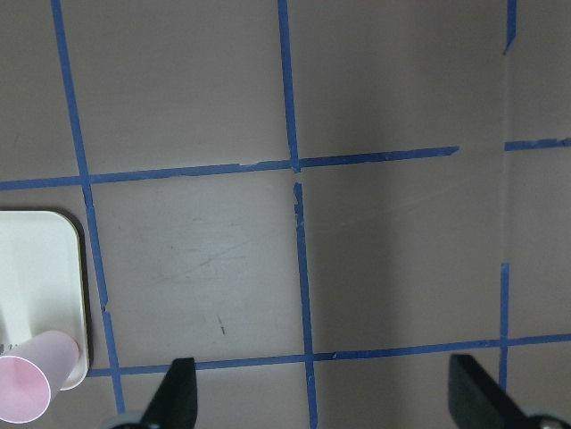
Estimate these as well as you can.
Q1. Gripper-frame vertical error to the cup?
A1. 12.5 centimeters down

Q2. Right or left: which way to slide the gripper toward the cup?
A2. left

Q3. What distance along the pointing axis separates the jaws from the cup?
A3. ~24.6 centimeters

